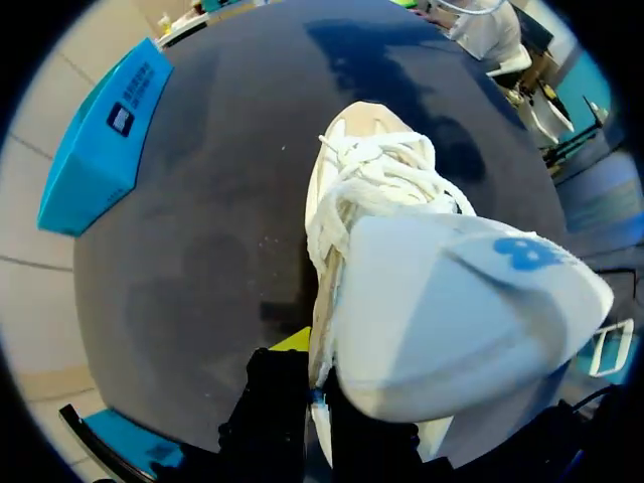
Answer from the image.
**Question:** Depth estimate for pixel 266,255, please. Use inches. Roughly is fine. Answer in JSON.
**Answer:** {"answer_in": 7}

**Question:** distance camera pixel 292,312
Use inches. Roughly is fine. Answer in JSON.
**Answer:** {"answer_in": 7}

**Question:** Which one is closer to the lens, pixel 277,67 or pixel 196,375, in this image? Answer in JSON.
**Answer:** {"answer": "pixel 196,375"}

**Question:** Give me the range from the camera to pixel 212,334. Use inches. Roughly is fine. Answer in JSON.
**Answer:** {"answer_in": 7}

